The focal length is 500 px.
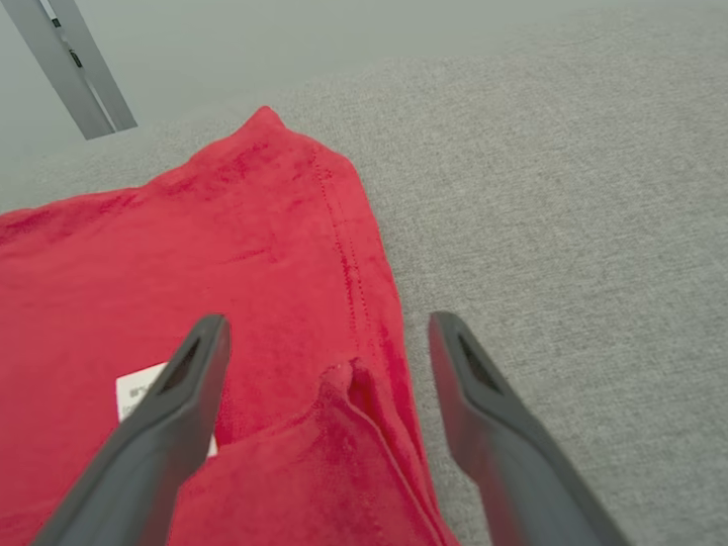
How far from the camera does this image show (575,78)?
0.282 m

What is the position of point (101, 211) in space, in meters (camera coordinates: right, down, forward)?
(-0.139, -0.032, 0.252)

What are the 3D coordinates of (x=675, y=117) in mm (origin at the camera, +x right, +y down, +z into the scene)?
(140, -70, 240)

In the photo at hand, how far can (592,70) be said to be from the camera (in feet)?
0.940

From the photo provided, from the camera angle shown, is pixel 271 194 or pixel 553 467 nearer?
pixel 553 467

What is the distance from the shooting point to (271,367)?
0.165m

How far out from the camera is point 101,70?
0.607 meters

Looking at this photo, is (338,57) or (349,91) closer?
(349,91)

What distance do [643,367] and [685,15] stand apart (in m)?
0.284

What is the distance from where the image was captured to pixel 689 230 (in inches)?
7.40

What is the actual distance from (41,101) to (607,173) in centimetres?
68.2

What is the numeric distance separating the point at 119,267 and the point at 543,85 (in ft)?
0.777

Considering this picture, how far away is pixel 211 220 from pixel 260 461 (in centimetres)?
12.9

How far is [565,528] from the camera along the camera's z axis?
0.063m

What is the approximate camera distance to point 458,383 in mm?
87

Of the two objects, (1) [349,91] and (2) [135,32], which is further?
(2) [135,32]

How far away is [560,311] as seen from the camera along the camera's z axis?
0.170 m

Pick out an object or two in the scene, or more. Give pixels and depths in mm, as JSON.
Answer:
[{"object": "metal bar", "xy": [49, 27], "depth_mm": 564}, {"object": "hem", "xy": [360, 261], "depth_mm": 188}]
